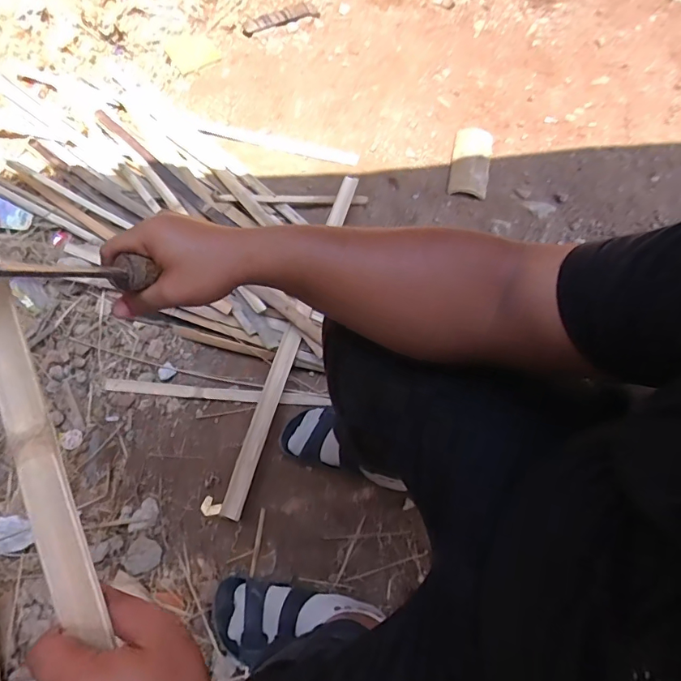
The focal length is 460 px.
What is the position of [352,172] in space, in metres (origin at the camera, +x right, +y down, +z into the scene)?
(0.027, -0.408, 1.097)

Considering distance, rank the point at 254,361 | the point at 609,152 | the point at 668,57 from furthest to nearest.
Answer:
the point at 668,57 → the point at 609,152 → the point at 254,361

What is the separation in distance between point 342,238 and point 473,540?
11.04 inches

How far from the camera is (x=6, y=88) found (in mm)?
1099

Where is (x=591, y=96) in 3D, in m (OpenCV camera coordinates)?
(0.636, -0.620, 1.168)

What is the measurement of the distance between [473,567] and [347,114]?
1.081 m

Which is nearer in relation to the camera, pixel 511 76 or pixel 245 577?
pixel 245 577

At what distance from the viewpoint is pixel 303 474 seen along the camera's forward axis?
82.0cm

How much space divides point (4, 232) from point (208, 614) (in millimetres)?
858

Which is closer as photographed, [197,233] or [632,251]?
[632,251]

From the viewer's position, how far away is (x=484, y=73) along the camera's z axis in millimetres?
1208

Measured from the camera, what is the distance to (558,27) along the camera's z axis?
1271mm

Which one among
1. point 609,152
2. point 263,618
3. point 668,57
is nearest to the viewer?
point 263,618

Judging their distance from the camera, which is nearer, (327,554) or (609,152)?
(327,554)

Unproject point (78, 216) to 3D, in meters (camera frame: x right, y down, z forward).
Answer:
(-0.561, -0.264, 0.949)

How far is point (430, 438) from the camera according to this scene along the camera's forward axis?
424 mm

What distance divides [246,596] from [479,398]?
51.8cm

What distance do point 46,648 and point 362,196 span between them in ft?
3.079

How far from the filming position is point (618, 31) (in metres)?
1.285

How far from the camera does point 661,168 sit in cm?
105.7

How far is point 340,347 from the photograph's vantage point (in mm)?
448

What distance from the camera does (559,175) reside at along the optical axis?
1.056 m

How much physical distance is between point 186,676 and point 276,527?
0.500 meters
